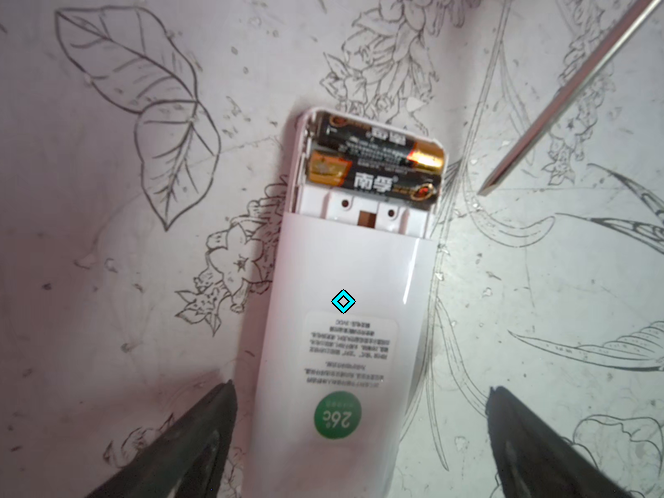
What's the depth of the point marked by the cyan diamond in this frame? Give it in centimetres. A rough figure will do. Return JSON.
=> {"value_cm": 9}
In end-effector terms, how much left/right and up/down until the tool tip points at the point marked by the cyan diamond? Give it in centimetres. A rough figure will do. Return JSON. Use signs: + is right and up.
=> {"right_cm": 0, "up_cm": 3}
